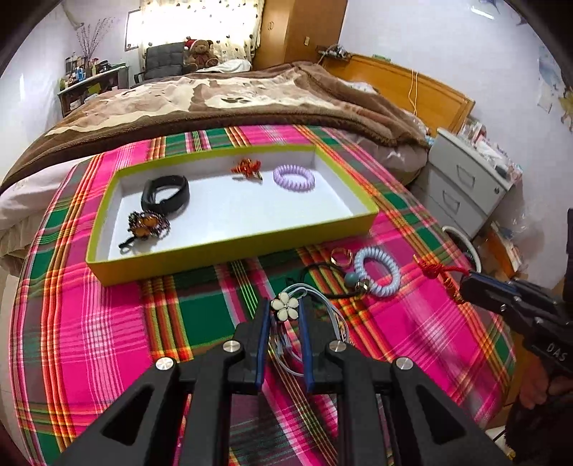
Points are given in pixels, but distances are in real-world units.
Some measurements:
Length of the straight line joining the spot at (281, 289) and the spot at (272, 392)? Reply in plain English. The real-world distance between the spot at (281, 289) and the spot at (272, 392) is approximately 0.08 m.
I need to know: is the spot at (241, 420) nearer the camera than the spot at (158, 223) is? yep
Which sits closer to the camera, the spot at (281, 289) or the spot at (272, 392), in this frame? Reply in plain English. The spot at (281, 289) and the spot at (272, 392) differ in depth, and the closer of them is the spot at (272, 392).
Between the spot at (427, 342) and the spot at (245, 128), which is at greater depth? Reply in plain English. Looking at the spot at (427, 342) and the spot at (245, 128), the one further back is the spot at (245, 128).
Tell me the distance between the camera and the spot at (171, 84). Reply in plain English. The spot at (171, 84) sits 0.98 m from the camera.
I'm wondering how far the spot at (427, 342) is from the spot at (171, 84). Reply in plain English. Measured in 3D, the distance from the spot at (171, 84) to the spot at (427, 342) is 1.62 m.
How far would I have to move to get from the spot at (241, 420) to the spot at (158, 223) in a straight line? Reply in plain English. The spot at (241, 420) and the spot at (158, 223) are 0.18 m apart.
